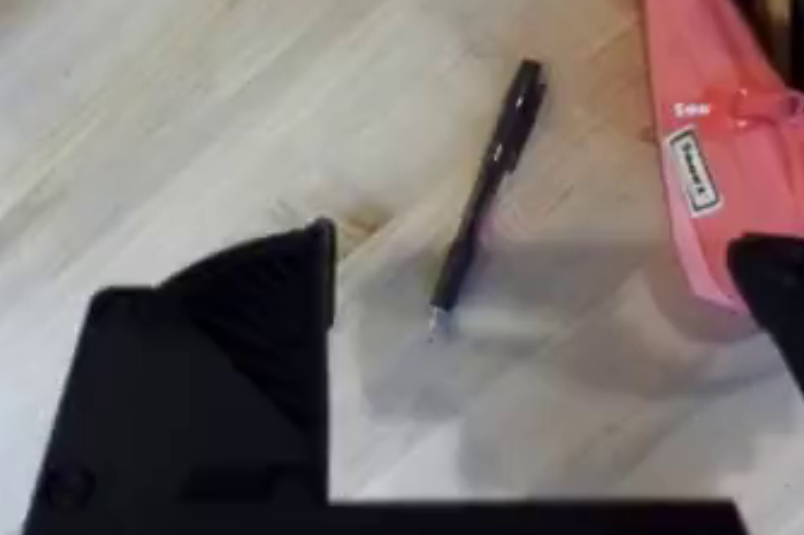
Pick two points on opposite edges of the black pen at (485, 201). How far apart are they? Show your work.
Real size: about 13.6 cm
Edges: (439, 329), (536, 63)
Size in the image = sqrt((536 - 439)^2 + (329 - 63)^2) = 283 px
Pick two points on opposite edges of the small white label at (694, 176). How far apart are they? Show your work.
Real size: about 3.3 cm
Edges: (677, 133), (708, 211)
Size in the image = sqrt((708 - 677)^2 + (211 - 133)^2) = 84 px
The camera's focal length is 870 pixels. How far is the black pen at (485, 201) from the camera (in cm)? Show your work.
Distance from the camera = focal length * real size / size in the image = 870 * 13.6 / 283 = 41.8 cm
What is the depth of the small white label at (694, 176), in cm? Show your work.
Distance from the camera = focal length * real size / size in the image = 870 * 3.3 / 84 = 34.2 cm
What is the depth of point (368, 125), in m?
0.443
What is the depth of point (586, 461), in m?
0.396
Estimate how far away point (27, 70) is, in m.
0.486
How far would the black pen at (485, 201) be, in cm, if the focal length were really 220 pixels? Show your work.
Distance from the camera = focal length * real size / size in the image = 220 * 13.6 / 283 = 10.6 cm
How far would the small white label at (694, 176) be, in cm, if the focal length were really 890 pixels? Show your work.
Distance from the camera = focal length * real size / size in the image = 890 * 3.3 / 84 = 35.0 cm
